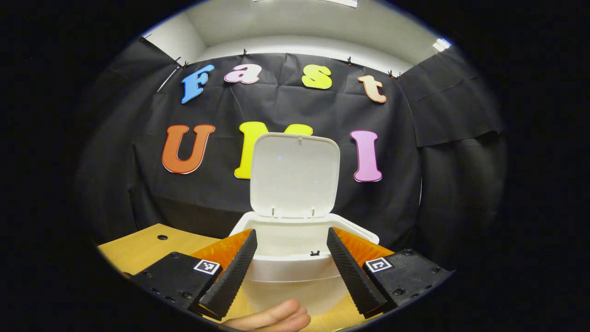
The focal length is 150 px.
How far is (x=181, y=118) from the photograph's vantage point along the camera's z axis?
0.558 metres

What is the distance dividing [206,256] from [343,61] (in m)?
1.253

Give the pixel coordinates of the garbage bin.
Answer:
(295, 276)

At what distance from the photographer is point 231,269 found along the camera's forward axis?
68 millimetres

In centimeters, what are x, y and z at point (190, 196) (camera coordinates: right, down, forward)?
(-46.7, 14.3, 54.3)

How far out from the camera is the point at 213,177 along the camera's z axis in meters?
0.583

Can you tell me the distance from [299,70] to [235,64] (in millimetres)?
414

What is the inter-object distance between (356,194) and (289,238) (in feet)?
1.643

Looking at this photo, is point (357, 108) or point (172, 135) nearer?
point (172, 135)

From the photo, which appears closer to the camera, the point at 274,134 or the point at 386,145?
the point at 274,134

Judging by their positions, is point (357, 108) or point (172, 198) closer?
point (172, 198)

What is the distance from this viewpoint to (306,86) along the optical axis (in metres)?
0.695

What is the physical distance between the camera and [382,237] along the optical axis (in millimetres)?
591

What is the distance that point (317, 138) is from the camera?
30.1cm

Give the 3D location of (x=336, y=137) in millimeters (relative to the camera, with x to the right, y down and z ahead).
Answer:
(214, -177, 684)

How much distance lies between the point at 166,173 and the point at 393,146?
1.209m

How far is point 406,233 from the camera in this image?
21.64 inches

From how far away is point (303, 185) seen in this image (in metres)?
0.302
